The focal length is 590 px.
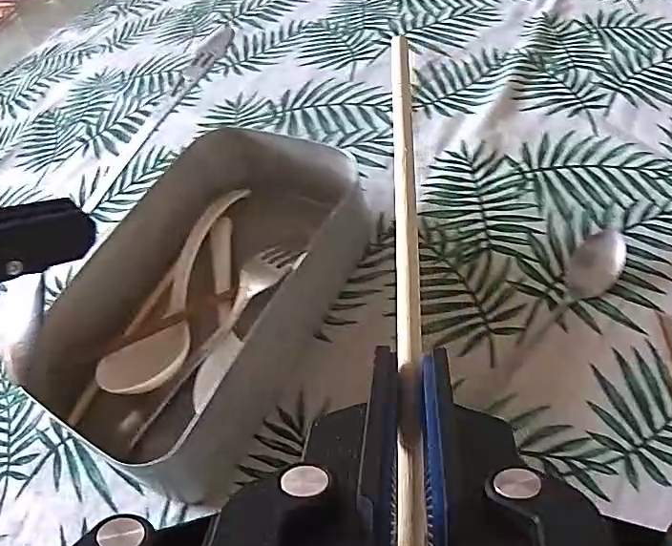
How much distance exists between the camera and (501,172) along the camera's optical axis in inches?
14.67

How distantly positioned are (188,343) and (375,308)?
0.105 meters

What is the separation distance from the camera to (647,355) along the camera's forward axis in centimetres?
27.2

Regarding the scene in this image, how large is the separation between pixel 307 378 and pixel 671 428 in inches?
7.35

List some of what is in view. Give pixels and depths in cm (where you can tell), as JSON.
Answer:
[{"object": "pale chopstick", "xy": [408, 189]}, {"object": "fork", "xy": [260, 275], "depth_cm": 32.9}, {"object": "steel spoon", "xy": [594, 261], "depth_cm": 30.6}]

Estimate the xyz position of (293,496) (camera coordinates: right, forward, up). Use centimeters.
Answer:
(-0.7, 8.1, -3.2)

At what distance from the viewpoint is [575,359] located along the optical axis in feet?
0.921

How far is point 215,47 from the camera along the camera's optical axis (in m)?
0.558

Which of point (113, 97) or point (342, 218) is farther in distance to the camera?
point (113, 97)

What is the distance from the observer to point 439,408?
10.3 cm

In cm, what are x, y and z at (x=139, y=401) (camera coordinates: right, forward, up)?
(-11.1, 31.4, -7.3)

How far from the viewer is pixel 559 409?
0.267m

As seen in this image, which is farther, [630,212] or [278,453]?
[630,212]

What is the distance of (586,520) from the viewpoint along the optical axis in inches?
2.82

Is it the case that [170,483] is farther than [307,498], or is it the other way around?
[170,483]

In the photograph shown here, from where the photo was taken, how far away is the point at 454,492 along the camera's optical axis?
0.084 metres

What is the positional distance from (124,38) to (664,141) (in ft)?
1.905

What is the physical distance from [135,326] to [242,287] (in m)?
0.075
